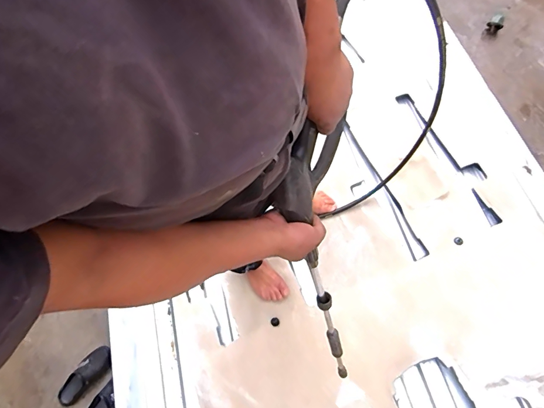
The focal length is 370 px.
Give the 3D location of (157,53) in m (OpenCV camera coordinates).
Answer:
(-0.061, -0.080, 0.198)

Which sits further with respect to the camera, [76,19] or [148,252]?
[148,252]

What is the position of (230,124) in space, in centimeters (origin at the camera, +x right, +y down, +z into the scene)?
(-3.0, -5.7, 26.7)

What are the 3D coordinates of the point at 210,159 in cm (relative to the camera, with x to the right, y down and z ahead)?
(-4.5, -3.2, 27.0)

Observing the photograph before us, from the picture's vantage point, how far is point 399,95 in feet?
5.484

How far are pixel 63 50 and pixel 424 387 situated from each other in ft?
4.591

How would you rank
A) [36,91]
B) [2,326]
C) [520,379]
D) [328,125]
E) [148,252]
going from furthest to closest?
[520,379] → [328,125] → [148,252] → [2,326] → [36,91]

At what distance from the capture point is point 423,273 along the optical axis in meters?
1.337

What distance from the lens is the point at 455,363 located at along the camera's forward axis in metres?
1.212

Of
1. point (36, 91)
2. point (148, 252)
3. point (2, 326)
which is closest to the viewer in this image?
point (36, 91)

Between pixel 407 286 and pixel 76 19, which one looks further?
pixel 407 286

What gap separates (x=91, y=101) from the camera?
0.169 m

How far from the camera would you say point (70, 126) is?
165 mm

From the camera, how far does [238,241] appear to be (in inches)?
18.48

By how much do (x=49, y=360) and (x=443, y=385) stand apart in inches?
66.73

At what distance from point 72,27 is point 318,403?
1.264 m

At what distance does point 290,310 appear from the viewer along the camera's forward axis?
1308mm

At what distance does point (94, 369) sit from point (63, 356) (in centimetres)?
22.7

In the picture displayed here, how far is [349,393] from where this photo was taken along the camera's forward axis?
1.176 m

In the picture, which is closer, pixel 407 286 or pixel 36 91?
pixel 36 91

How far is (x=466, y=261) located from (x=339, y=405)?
67.9cm

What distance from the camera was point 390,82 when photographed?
1800mm

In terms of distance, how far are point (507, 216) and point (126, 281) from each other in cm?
149.5
